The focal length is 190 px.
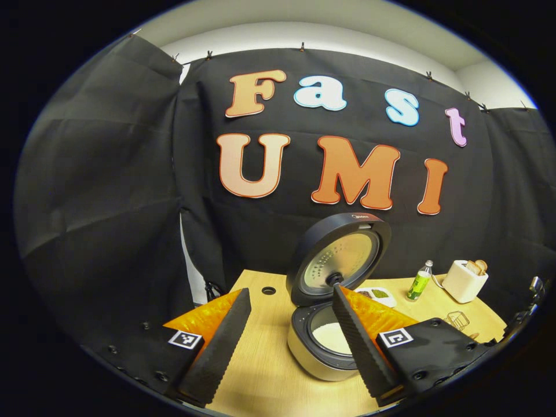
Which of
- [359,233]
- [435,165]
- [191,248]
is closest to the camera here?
[359,233]

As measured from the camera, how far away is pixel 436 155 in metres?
0.62

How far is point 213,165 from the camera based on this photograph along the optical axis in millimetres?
852

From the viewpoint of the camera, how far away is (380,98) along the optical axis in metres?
0.62

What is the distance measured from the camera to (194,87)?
2.473 feet

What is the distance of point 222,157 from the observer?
0.80 m

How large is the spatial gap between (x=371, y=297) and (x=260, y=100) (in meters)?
1.08

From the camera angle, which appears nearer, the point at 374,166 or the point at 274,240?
the point at 374,166

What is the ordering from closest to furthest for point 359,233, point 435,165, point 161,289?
point 359,233
point 435,165
point 161,289

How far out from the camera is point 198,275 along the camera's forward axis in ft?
3.33

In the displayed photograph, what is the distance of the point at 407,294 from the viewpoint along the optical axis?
0.56 metres

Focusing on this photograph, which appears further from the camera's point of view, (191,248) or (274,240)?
(191,248)

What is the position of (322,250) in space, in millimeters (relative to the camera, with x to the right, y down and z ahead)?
(81, 87, 321)

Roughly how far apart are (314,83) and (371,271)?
88.6 centimetres

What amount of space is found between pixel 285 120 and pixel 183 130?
0.55 m

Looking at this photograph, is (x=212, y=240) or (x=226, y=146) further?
(x=212, y=240)

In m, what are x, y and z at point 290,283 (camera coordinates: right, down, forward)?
(0.023, 0.167, 0.336)

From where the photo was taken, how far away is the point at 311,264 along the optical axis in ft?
1.10

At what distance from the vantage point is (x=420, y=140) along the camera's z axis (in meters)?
0.62

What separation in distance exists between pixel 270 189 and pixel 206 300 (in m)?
0.97

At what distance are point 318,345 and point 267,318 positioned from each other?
0.31 m

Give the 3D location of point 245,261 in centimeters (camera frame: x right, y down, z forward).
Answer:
(-17.9, 32.4, 95.2)

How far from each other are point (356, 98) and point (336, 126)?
21.2 cm
